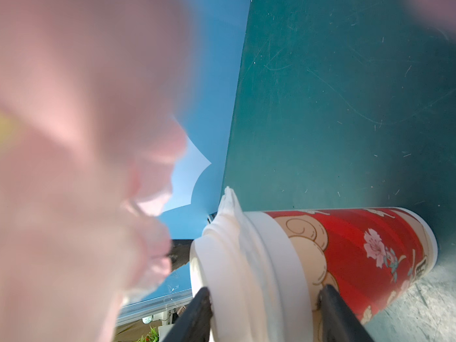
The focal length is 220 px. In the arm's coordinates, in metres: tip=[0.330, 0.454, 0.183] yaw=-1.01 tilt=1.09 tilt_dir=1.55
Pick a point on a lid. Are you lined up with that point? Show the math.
Lid: pixel (252, 281)
Going straight down, the gripper lands at: (261, 307)
Gap right in the image: about 0.006 m, after correcting for the viewing angle (in raw pixels, the point is left of the landing spot)
Gap up in the image: about 0.014 m
Image right, in the arm's axes = (cos(yaw), sin(yaw)) = (cos(-1.01), sin(-1.01)) = (0.532, -0.847)
Image up, in the arm's axes = (-sin(yaw), cos(yaw)) = (0.847, 0.532)
Move = gap right * image right + gap up * image up = 0.006 * (0.532, -0.847) + 0.014 * (0.847, 0.532) = (0.015, 0.002) m
Target = tip + move = (0.330, 0.454) + (0.015, 0.002) = (0.345, 0.456) m
Length of the move = sqrt(0.015^2 + 0.002^2) = 0.015 m
Lined up (within 0.02 m)? 0.015 < 0.02, so yes
